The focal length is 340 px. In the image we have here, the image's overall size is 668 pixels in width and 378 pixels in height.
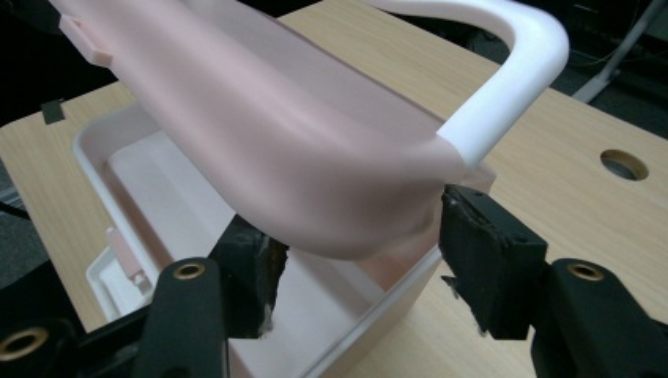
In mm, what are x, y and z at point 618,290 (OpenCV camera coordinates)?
(51, 18, 61)

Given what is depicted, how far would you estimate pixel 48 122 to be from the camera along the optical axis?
16.43 inches

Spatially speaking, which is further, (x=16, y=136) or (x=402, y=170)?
(x=16, y=136)

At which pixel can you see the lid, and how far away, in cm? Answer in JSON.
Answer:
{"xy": [300, 158], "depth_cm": 7.2}

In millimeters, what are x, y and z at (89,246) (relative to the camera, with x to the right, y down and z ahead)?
(-226, 54, 314)

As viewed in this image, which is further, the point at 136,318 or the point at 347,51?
the point at 347,51

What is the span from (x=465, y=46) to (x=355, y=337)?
6.131ft

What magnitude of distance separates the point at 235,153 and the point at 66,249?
326mm

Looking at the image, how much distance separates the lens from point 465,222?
8.2 centimetres

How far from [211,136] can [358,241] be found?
4.5 cm

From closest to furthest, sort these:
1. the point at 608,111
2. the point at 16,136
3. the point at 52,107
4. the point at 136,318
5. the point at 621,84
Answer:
the point at 136,318
the point at 16,136
the point at 52,107
the point at 608,111
the point at 621,84

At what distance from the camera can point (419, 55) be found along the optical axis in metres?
0.528

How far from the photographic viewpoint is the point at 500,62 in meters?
1.676

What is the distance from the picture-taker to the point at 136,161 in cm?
23.9

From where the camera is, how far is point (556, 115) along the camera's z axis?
0.445 meters

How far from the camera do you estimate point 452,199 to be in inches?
3.59

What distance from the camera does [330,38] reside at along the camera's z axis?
553 millimetres

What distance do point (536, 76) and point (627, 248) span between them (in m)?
0.314
